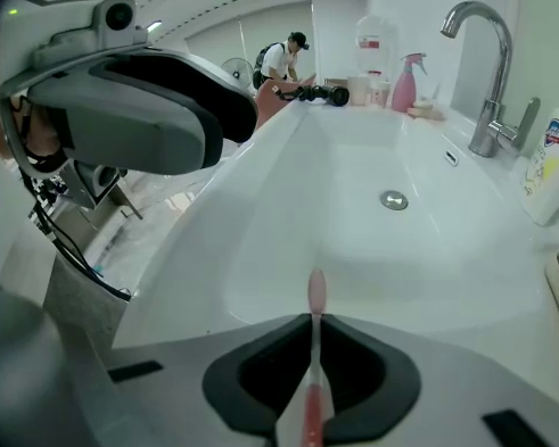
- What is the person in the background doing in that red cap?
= The cap is black, not red, and the person seems to be looking down at something near their hands.
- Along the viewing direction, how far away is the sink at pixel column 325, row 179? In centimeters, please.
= 42.8
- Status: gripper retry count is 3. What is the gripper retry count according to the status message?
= The gripper retry count is 3.
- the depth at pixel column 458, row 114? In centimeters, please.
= 26.5
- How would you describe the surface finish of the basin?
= Smooth, glossy and plain white
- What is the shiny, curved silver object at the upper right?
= It is a metal faucet.
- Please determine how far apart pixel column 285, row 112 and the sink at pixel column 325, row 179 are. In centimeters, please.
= 21.3
